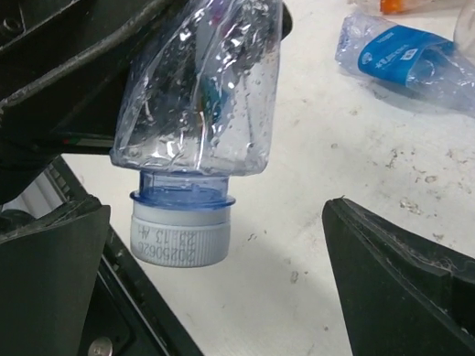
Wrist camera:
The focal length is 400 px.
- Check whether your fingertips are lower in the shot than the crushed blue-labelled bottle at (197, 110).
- Yes.
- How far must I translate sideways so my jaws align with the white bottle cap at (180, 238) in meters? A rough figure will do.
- 0.01 m left.
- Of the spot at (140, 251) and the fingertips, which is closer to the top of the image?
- The fingertips.
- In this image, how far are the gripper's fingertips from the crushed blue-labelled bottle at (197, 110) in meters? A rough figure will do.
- Around 0.05 m.
